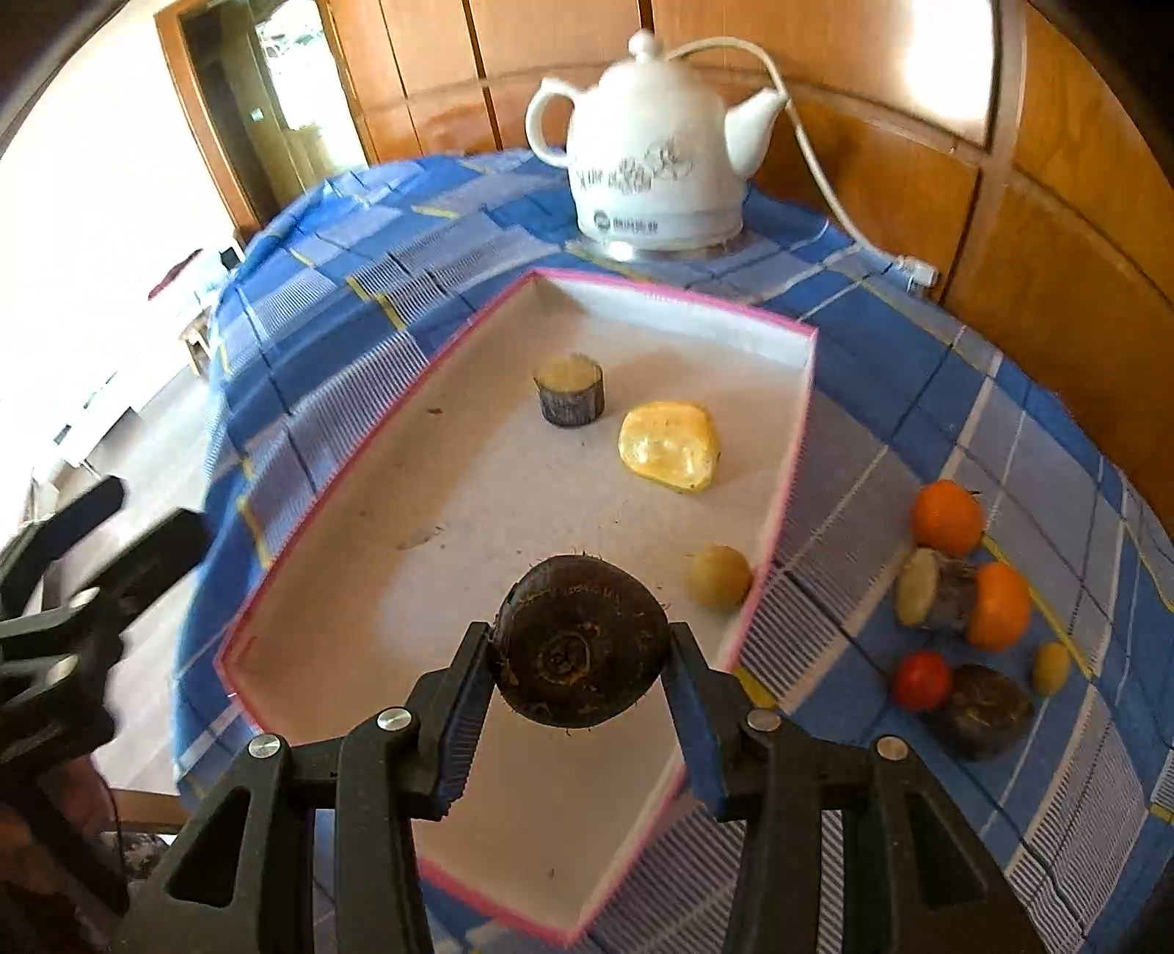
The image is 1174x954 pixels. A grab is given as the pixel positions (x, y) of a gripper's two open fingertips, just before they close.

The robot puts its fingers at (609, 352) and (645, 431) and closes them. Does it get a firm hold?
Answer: No

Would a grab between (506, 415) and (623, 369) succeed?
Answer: Yes

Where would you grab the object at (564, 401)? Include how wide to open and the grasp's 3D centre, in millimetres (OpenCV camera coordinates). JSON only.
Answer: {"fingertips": [[520, 409], [623, 394]], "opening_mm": 55, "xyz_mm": [-3, -58, 232]}

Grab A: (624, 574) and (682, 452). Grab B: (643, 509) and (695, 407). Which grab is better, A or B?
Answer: B

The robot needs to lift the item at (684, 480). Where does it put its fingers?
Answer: [[596, 445], [737, 468]]

